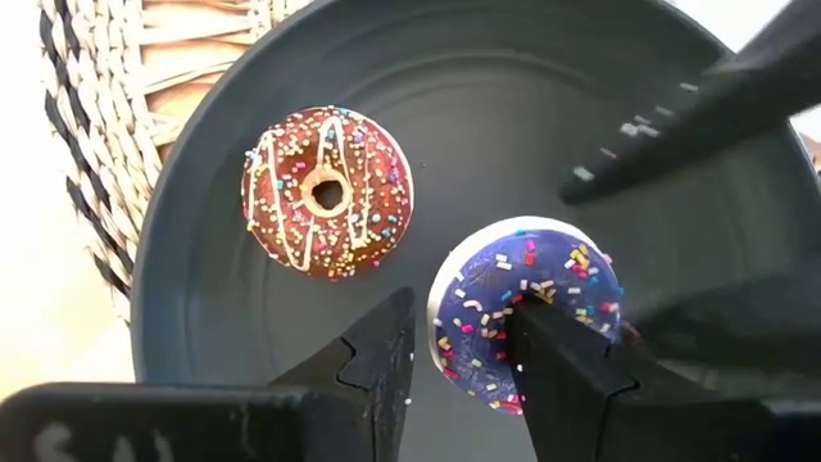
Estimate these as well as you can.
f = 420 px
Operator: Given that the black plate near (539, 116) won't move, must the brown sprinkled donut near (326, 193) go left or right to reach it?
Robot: Right
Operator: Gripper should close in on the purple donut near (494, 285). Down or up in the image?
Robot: Up
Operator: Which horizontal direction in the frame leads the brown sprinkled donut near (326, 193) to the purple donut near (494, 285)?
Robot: Right
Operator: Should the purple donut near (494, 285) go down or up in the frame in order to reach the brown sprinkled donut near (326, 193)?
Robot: Up
